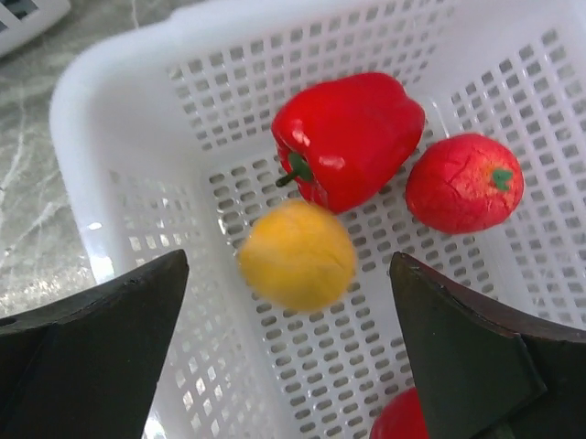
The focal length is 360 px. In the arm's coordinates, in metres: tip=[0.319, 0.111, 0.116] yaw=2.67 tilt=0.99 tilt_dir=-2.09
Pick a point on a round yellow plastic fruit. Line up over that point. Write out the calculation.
Round yellow plastic fruit: pixel (302, 238)
Going straight down, the gripper lands at: (284, 261)
Gap right in the picture ≈ 0.010 m
Gap up in the picture ≈ 0.012 m
Picture right, in the arm's axes = (cos(yaw), sin(yaw)) = (cos(2.67), sin(2.67)) = (-0.891, 0.454)
Picture up, in the arm's axes = (-sin(yaw), cos(yaw)) = (-0.454, -0.891)
Move = gap right × picture right + gap up × picture up = 0.010 × (-0.891, 0.454) + 0.012 × (-0.454, -0.891) = (-0.014, -0.006) m
Goal = tip + move = (0.319, 0.111) + (-0.014, -0.006) = (0.305, 0.105) m
Length of the move = √((-0.014)² + (-0.006)²) = 0.015 m
Lined up before the move (within 0.02 m)? 0.015 < 0.02, so yes
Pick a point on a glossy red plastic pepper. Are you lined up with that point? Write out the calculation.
Glossy red plastic pepper: pixel (348, 137)
Going straight down, the gripper lands at: (284, 261)
Gap right in the picture ≈ 0.034 m
Gap up in the picture ≈ 0.066 m
Picture right, in the arm's axes = (cos(yaw), sin(yaw)) = (cos(2.67), sin(2.67)) = (-0.891, 0.454)
Picture up, in the arm's axes = (-sin(yaw), cos(yaw)) = (-0.454, -0.891)
Move = gap right × picture right + gap up × picture up = 0.034 × (-0.891, 0.454) + 0.066 × (-0.454, -0.891) = (-0.060, -0.043) m
Goal = tip + move = (0.319, 0.111) + (-0.060, -0.043) = (0.259, 0.068) m
Length of the move = √((-0.060)² + (-0.043)²) = 0.074 m
Lined up (within 0.02 m)? 0.074 ≥ 0.02, so no
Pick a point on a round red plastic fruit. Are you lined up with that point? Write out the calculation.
Round red plastic fruit: pixel (464, 183)
Going straight down, the gripper lands at: (284, 261)
Gap right in the picture ≈ 0.104 m
Gap up in the picture ≈ 0.045 m
Picture right, in the arm's axes = (cos(yaw), sin(yaw)) = (cos(2.67), sin(2.67)) = (-0.891, 0.454)
Picture up, in the arm's axes = (-sin(yaw), cos(yaw)) = (-0.454, -0.891)
Move = gap right × picture right + gap up × picture up = 0.104 × (-0.891, 0.454) + 0.045 × (-0.454, -0.891) = (-0.113, 0.007) m
Goal = tip + move = (0.319, 0.111) + (-0.113, 0.007) = (0.206, 0.118) m
Length of the move = √((-0.113)² + 0.007²) = 0.113 m
Lined up (within 0.02 m)? 0.113 ≥ 0.02, so no
